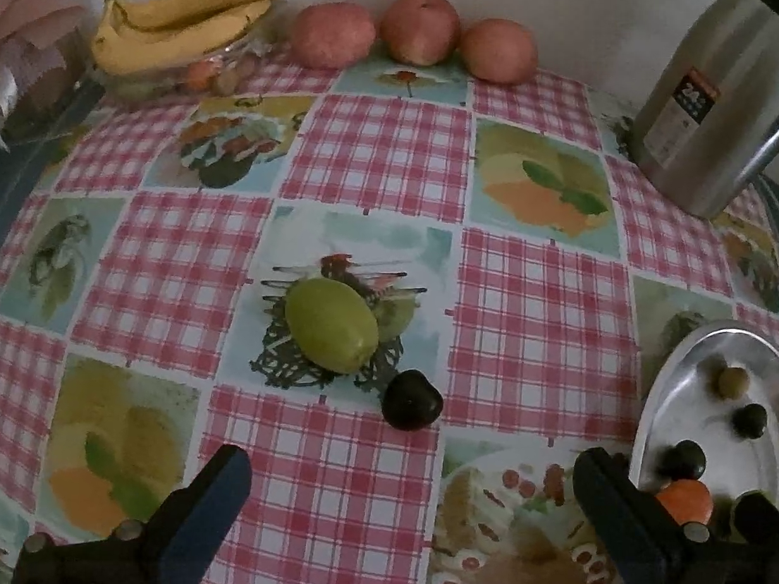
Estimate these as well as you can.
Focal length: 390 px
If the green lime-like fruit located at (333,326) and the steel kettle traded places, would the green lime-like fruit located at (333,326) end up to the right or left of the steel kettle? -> right
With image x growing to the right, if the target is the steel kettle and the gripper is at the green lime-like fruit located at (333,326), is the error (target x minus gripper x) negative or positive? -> positive
